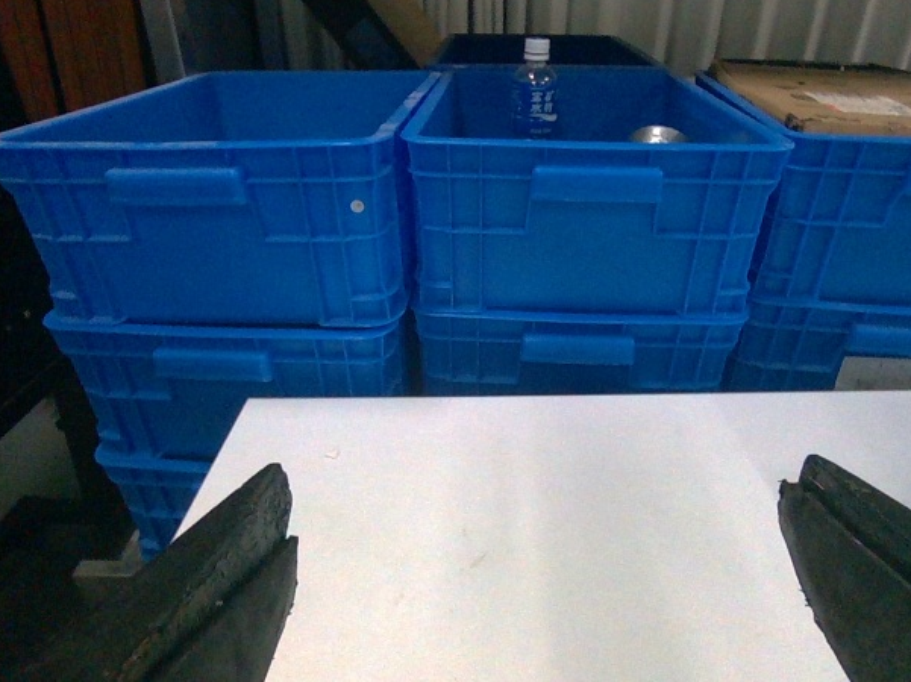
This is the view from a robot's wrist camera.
To grab the large blue crate seen at column 590, row 220, do I steer left or right? Tell me briefly. Right!
Along the viewing direction, how far away is the large blue crate seen at column 590, row 220, in cm? Tell me briefly. 51.7 cm or so.
